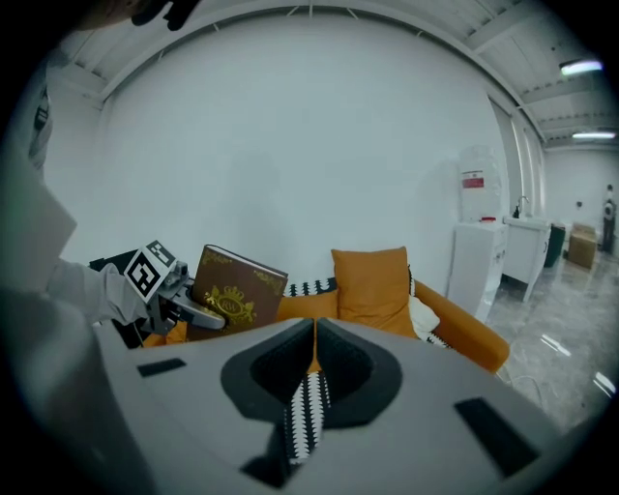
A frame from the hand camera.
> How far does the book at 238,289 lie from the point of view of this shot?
Around 216 mm.
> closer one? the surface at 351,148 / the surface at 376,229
The surface at 351,148.
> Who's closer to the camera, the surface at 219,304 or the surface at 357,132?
The surface at 219,304 is nearer.
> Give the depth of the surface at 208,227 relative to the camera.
Looks like 665 mm.
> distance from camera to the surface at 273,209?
674 mm, roughly.
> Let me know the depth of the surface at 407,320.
Its depth is about 567 mm.
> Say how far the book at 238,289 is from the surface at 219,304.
~48 mm
